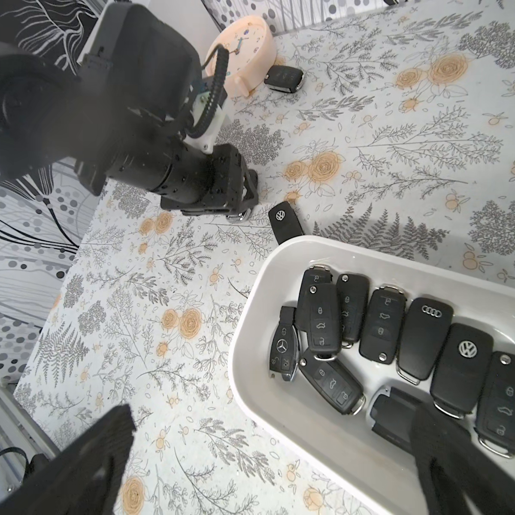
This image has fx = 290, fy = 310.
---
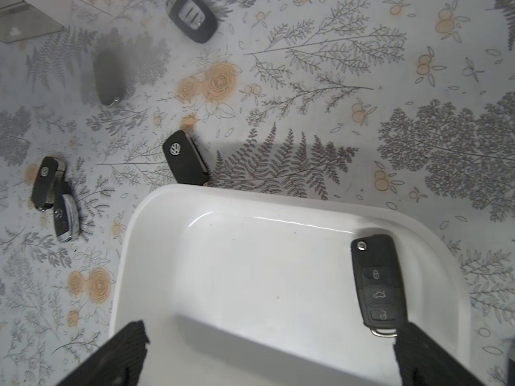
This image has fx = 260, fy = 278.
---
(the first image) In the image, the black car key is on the right.
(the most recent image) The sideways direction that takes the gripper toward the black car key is right.
